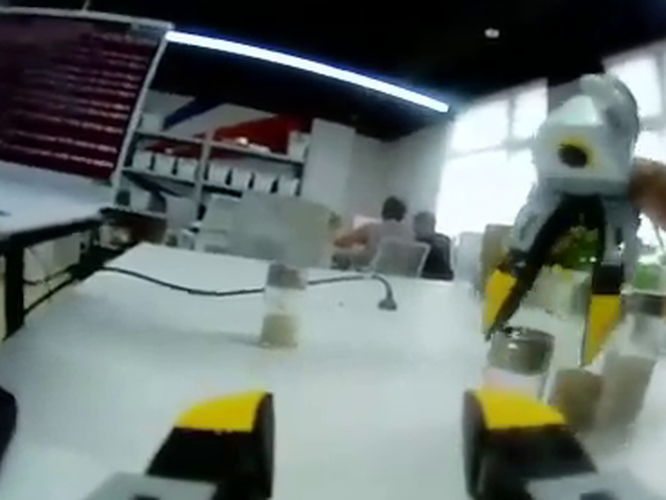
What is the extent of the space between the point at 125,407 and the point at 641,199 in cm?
41.8

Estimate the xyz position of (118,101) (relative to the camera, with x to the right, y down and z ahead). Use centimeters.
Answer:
(-26.7, -17.3, 38.1)

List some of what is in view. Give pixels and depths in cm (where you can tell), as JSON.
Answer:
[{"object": "laptop", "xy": [37, 89]}, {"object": "small jar", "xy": [275, 313], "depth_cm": 41.9}]

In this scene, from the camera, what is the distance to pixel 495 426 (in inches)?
3.37

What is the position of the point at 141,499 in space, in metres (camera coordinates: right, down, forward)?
(-0.040, 0.050, 0.057)

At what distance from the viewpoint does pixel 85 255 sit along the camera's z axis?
3.395 meters

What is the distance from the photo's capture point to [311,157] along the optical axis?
543.1cm

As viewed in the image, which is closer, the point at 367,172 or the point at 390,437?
the point at 390,437

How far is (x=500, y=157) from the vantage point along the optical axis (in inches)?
142.84

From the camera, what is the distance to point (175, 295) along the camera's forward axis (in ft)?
1.851

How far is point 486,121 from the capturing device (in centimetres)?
388.9

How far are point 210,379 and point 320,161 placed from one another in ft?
17.593

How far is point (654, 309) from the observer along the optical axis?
26.9 cm

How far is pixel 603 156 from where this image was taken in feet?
0.699

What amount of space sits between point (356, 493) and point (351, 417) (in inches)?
3.82

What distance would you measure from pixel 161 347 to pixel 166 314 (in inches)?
4.59

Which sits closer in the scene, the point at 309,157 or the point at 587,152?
the point at 587,152

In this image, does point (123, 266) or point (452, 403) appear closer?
point (452, 403)
